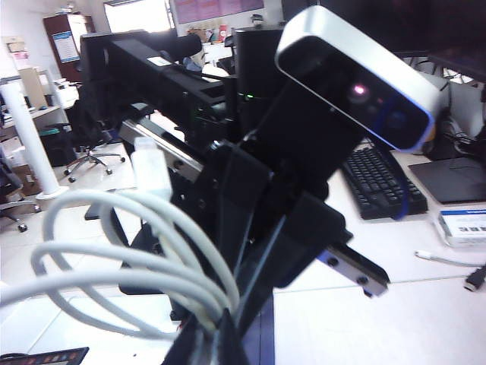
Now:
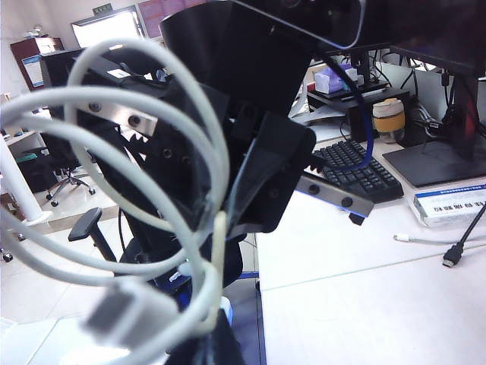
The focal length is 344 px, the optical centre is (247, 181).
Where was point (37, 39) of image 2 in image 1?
[69, 15]
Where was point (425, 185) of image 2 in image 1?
[451, 202]
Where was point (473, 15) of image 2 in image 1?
out of view
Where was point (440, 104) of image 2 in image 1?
[475, 120]
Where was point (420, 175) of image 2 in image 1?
[446, 191]
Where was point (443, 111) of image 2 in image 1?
[478, 128]
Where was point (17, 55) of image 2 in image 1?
[49, 30]
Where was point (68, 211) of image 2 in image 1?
[84, 188]
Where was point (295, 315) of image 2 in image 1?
[307, 322]
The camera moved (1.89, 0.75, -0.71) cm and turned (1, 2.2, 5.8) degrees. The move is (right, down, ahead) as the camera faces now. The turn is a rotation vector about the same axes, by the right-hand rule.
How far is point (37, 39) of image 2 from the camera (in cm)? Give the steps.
Same point in image 1: (69, 15)
Lens distortion: small
Without the rotation = (69, 15) rotated by (-1, -2.2, -5.8) degrees = (37, 39)
Parallax in x = 37 − 37 = 0 px, too small to triangulate
Depth by eye ≈ 531.1 cm
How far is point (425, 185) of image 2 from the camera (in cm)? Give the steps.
Same point in image 1: (451, 202)
Lens distortion: small
Without the rotation = (451, 202) rotated by (-1, -2.2, -5.8) degrees = (435, 188)
Parallax in x = 435 − 425 = 10 px
Pixels from centre = 435 − 247 = 188 px
Depth = (focal length × move right − pixels from centre × move ahead) ÷ parallax = (344 × 1.89 − 188 × (-0.71)) ÷ 10 = (650.16 − (-133.48)) ÷ 10 = 783.64 ÷ 10 = 78.4 cm
